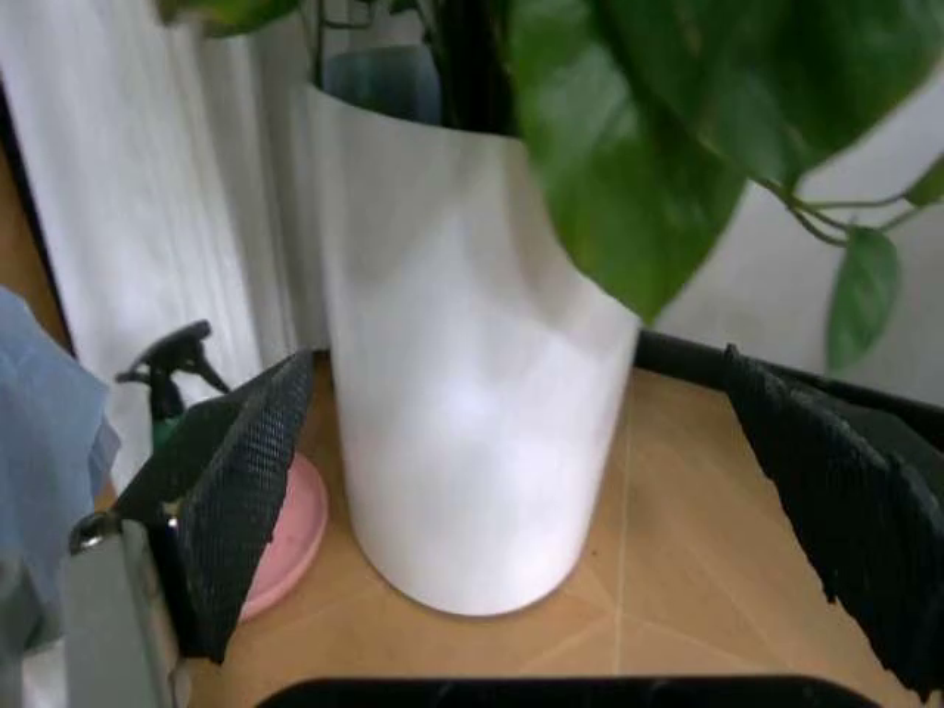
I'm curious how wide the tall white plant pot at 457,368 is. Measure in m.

0.317

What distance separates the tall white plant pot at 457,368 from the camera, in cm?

40.7

